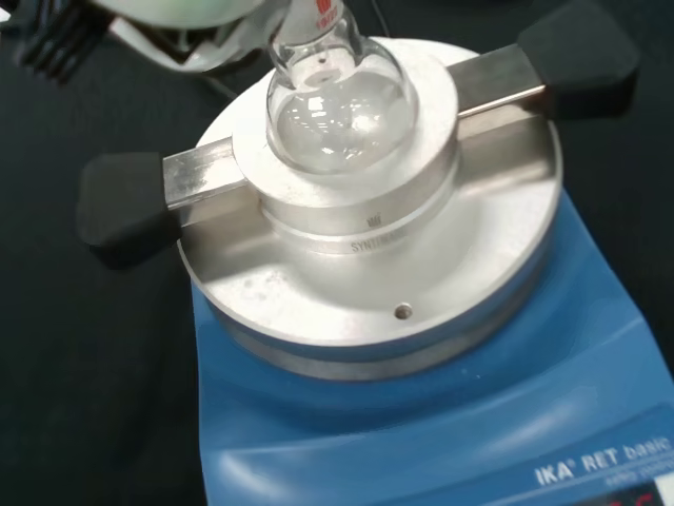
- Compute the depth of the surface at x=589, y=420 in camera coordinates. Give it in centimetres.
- 20.9 cm
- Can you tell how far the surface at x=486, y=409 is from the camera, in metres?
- 0.216 m
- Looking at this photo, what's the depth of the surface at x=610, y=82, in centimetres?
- 20.6 cm
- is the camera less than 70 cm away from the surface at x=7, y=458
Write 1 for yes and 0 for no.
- 1
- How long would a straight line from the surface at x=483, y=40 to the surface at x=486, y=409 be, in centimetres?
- 26.1 cm
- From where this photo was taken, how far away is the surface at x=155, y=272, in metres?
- 0.351 m
